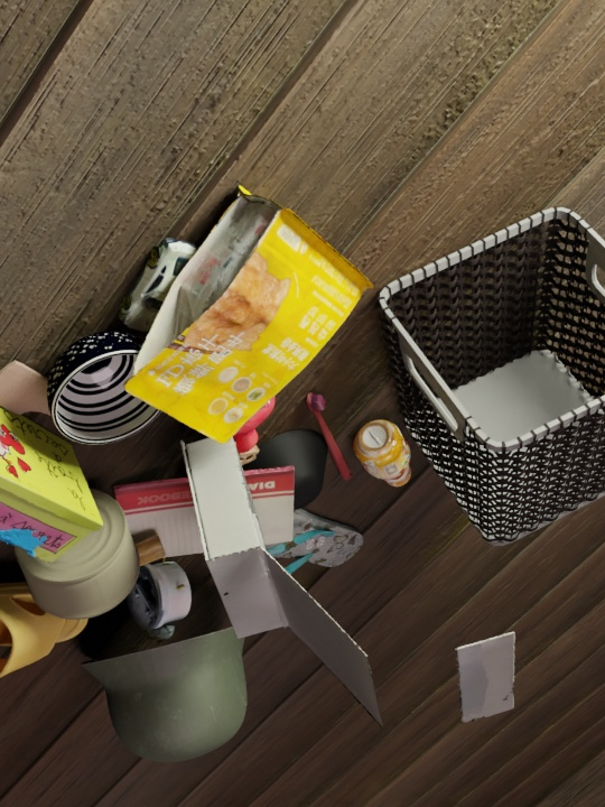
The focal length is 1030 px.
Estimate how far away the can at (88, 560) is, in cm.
112.9
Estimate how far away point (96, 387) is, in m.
0.970
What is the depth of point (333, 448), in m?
1.261
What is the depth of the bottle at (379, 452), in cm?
130.5
